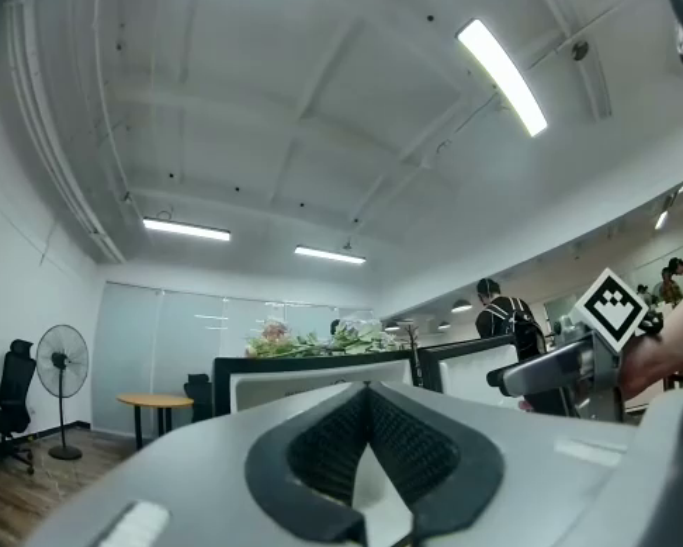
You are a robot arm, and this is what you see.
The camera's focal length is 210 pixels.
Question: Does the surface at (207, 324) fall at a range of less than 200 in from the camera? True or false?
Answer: True

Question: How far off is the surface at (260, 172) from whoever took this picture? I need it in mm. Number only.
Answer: 3259

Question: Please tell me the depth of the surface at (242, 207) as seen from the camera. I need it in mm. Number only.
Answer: 3721

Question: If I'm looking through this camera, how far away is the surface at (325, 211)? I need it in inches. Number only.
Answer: 166.1

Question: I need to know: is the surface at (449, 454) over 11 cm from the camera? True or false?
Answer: False

